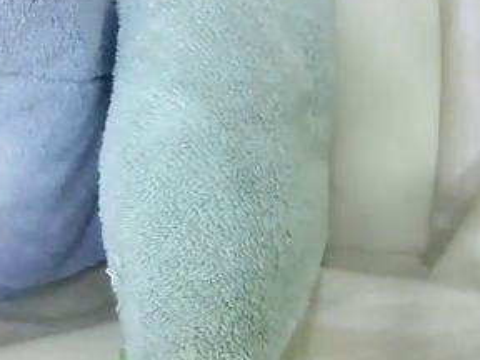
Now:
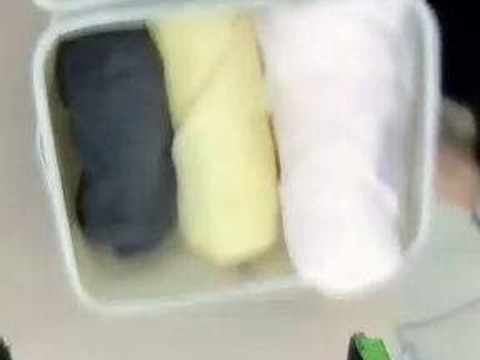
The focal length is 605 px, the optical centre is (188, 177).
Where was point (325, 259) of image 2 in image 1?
out of view
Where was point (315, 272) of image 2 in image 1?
out of view
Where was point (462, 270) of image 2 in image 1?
out of view
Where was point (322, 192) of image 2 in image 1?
out of view
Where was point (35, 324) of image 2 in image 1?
out of view
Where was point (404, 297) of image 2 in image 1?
out of view
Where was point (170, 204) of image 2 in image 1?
out of view
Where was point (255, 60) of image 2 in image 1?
out of view
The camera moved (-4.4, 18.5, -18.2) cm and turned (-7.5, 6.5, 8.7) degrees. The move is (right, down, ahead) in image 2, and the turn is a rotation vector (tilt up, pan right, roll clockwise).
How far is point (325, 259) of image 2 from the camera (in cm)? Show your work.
In image 1: out of view, so can't triangulate
Estimated depth ≈ 42.4 cm
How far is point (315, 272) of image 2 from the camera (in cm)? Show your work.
In image 1: out of view, so can't triangulate
Estimated depth ≈ 43.5 cm
